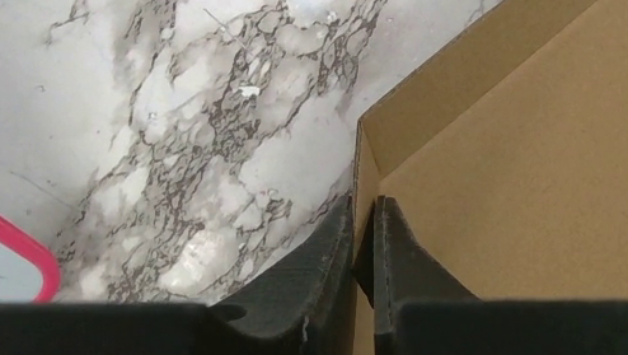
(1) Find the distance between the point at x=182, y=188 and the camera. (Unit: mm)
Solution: about 272 mm
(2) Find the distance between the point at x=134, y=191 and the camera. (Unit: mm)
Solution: about 271 mm
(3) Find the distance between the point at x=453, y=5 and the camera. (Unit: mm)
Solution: about 277 mm
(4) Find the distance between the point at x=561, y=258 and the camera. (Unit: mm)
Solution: about 196 mm
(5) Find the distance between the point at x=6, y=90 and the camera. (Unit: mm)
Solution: about 268 mm
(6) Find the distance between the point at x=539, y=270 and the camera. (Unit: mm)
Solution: about 192 mm
